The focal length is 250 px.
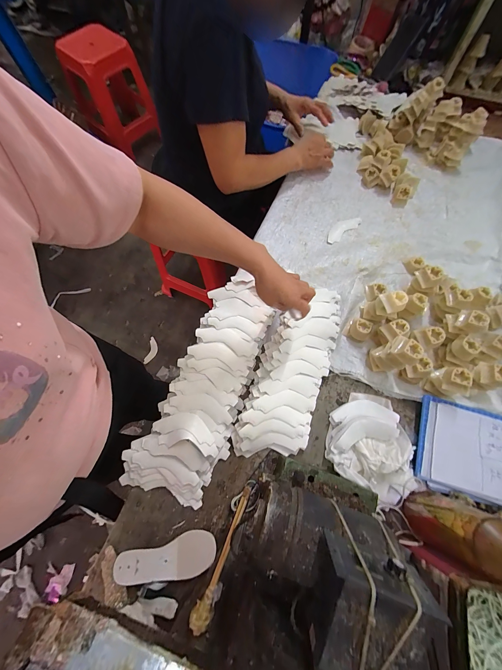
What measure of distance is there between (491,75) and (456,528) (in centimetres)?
135.2

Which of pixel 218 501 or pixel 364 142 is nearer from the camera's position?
pixel 218 501

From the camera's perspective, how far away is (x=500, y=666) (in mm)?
280

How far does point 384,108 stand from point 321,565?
1.210 metres

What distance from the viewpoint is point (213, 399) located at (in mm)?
468

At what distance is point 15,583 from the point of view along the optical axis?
36.92 inches

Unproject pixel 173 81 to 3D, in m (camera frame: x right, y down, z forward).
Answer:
(-0.151, -0.491, 0.488)

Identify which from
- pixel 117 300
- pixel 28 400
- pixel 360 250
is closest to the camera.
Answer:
pixel 28 400

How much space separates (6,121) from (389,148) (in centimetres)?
89.7

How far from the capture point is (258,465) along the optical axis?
44.7cm

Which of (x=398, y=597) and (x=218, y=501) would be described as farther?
(x=218, y=501)

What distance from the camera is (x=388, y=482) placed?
1.455 ft

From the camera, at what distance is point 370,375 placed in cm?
51.6

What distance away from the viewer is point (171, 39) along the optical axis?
45.0cm

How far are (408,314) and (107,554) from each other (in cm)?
69.0

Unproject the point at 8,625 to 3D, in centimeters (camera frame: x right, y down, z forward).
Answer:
(-87.2, 104.6, 90.5)

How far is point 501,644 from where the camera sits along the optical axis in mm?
286

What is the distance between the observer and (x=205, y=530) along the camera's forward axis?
41.0 centimetres

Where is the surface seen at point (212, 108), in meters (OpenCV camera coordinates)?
(-0.076, -0.449, 0.499)

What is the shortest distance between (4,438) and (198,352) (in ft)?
1.063

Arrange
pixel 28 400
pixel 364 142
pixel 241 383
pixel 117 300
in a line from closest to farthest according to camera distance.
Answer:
pixel 28 400 < pixel 241 383 < pixel 364 142 < pixel 117 300

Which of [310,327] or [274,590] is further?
[310,327]

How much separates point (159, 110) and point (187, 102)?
12.0 centimetres
